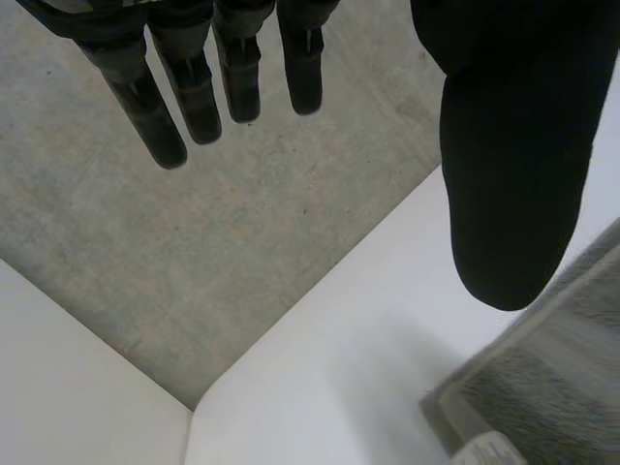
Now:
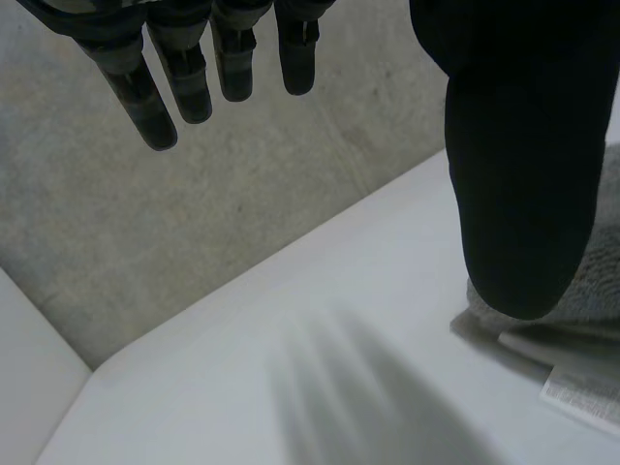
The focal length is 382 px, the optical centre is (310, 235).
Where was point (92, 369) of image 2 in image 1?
[192, 409]
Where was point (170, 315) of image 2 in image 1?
[256, 337]
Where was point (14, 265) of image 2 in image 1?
[92, 319]
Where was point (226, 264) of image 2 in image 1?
[302, 273]
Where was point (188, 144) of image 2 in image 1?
[240, 154]
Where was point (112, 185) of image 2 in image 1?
[172, 215]
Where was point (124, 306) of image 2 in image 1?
[208, 338]
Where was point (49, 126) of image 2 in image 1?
[98, 168]
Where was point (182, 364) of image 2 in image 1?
[296, 389]
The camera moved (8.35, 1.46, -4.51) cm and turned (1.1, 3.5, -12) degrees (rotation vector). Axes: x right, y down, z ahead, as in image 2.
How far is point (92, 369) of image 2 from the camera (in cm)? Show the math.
In image 1: (192, 409)
Lens distortion: small
Corrected for the turn = (192, 409) rotated by (-1.1, -3.5, 12) degrees = (129, 390)
Shift in x = 129 − 92 = 37 px
Pixels from centre = 129 − 310 = -181 px
Depth = (focal length × move right − pixels from centre × move ahead) ÷ shift = (382 × 8.35 − (-181) × (-4.51)) ÷ 37 = (3189.7 − 816.31) ÷ 37 = 2373.39 ÷ 37 = 64.1 cm
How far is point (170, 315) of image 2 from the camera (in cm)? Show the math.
In image 1: (256, 337)
Lens distortion: small
Corrected for the turn = (256, 337) rotated by (-1.1, -3.5, 12) degrees = (211, 330)
Shift in x = 211 − 170 = 41 px
Pixels from centre = 211 − 310 = -99 px
Depth = (focal length × move right − pixels from centre × move ahead) ÷ shift = (382 × 8.35 − (-99) × (-4.51)) ÷ 41 = (3189.7 − 446.49) ÷ 41 = 2743.21 ÷ 41 = 66.9 cm
